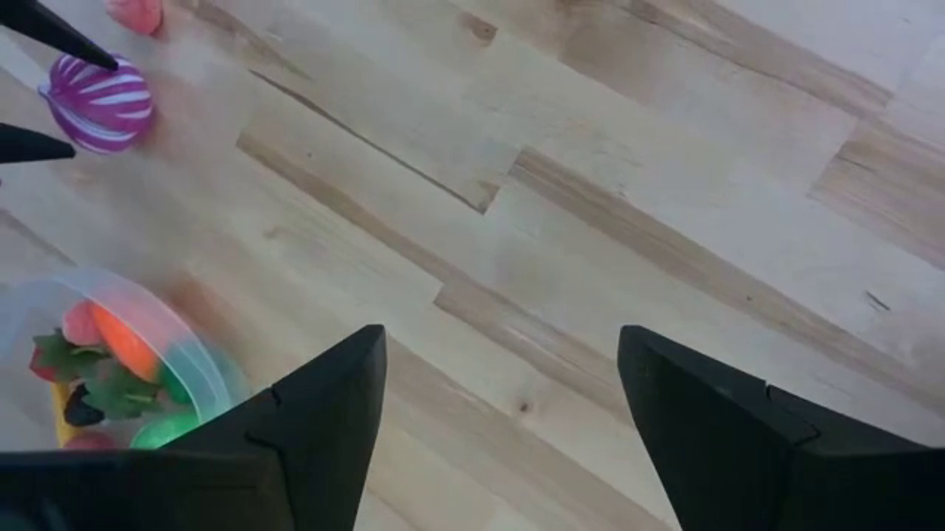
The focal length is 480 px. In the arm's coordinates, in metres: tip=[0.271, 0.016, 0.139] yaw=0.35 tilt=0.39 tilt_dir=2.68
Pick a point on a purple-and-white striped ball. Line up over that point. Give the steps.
Purple-and-white striped ball: at (99, 101)
Where the gripper would land: (569, 277)
Gap right in the image ≈ -0.253 m
Gap up in the image ≈ 0.097 m
Image right, in the arm's axes = (cos(yaw), sin(yaw)) = (cos(0.35), sin(0.35)) = (0.939, 0.343)
Image up, in the arm's axes = (-sin(yaw), cos(yaw)) = (-0.343, 0.939)
Move = gap right × image right + gap up × image up = -0.253 × (0.939, 0.343) + 0.097 × (-0.343, 0.939) = (-0.271, 0.004) m
Goal = tip + move = (0.271, 0.016) + (-0.271, 0.004) = (0.000, 0.020) m
Length of the move = √((-0.271)² + 0.004²) = 0.271 m
Already lined up (within 0.02 m)? 0.271 ≥ 0.02, so no
